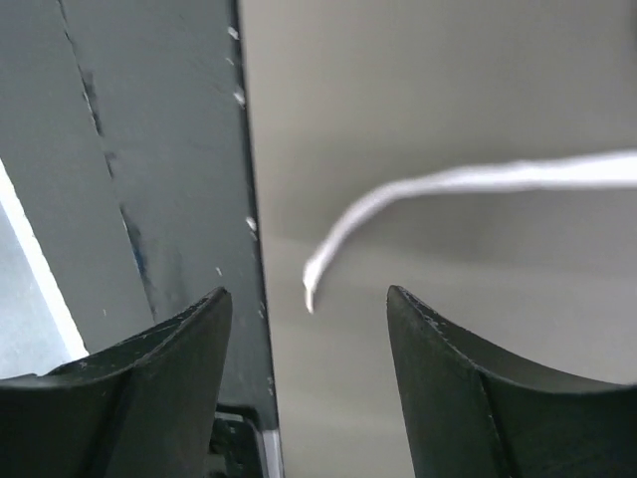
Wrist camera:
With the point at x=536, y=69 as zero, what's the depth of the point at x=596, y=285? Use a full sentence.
The camera's distance to the point at x=596, y=285 is greater than its distance to the point at x=536, y=69 by 3.5 cm.

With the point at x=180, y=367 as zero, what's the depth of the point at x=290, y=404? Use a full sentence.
The camera's distance to the point at x=290, y=404 is greater than its distance to the point at x=180, y=367 by 14.6 cm.

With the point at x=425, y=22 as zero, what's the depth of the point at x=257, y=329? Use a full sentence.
The camera's distance to the point at x=257, y=329 is greater than its distance to the point at x=425, y=22 by 8.1 cm.

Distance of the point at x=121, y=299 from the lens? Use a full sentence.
The camera sees the point at x=121, y=299 at a depth of 21.0 cm.

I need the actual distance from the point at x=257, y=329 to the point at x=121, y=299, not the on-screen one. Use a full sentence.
The Euclidean distance from the point at x=257, y=329 to the point at x=121, y=299 measures 7.6 cm.

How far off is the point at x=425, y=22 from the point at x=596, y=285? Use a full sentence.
The segment joining the point at x=596, y=285 and the point at x=425, y=22 has a length of 12.6 cm.

